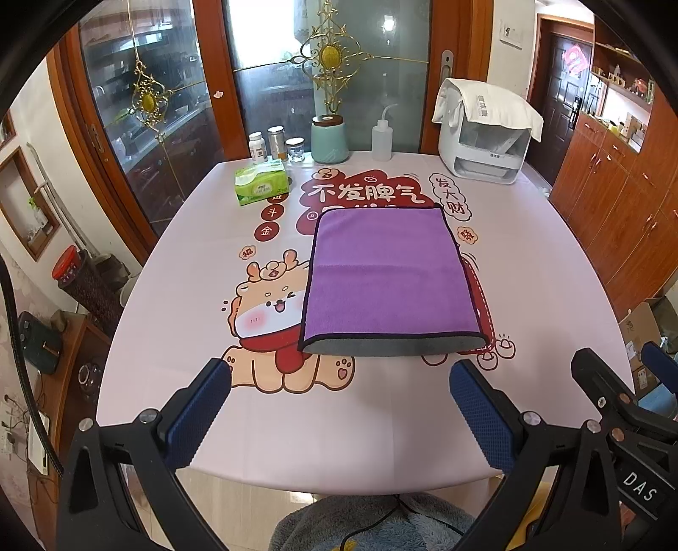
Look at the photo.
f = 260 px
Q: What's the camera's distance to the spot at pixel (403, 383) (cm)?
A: 34.0 centimeters
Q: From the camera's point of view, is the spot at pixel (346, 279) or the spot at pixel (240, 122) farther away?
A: the spot at pixel (240, 122)
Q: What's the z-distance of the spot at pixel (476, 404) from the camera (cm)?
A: 8.4 centimeters
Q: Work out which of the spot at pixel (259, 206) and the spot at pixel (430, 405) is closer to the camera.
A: the spot at pixel (430, 405)
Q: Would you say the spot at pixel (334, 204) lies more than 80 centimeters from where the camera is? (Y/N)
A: N
